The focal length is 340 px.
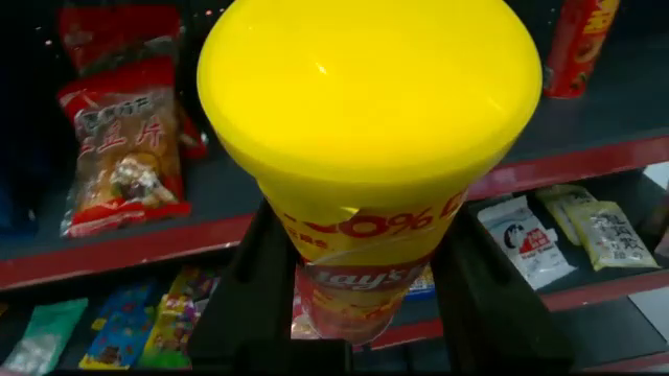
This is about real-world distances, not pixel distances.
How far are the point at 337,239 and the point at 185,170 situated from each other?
530mm

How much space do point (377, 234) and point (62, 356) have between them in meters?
0.995

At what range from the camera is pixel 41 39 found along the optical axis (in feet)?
1.835

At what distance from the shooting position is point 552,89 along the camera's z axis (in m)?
0.560

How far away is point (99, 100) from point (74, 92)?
52 mm

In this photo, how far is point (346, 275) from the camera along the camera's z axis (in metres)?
0.085

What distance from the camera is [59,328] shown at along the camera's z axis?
0.786 m

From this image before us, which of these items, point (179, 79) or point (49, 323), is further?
point (49, 323)

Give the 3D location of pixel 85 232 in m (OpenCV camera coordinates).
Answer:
(-0.341, 0.053, 0.461)

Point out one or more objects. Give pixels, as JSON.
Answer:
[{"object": "yellow lid", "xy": [365, 115]}]

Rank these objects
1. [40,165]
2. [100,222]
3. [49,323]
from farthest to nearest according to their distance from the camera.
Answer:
[49,323]
[40,165]
[100,222]

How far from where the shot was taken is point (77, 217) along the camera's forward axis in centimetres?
46.3

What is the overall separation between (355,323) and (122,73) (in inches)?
22.64

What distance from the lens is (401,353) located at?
1024 mm

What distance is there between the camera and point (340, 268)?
8.2 centimetres

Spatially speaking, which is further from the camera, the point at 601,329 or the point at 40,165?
the point at 601,329

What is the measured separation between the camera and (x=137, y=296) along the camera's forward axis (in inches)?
32.72

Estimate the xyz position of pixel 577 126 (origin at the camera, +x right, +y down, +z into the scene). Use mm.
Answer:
(345, -95, 478)
